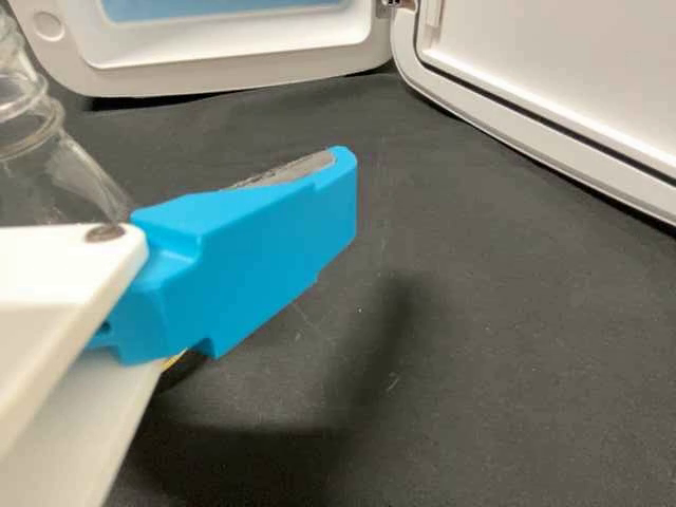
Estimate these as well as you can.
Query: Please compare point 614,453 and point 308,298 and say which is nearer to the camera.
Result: point 614,453
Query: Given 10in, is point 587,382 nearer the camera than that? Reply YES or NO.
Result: YES
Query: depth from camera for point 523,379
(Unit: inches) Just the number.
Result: 7.5
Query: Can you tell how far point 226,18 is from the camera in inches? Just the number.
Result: 15.5
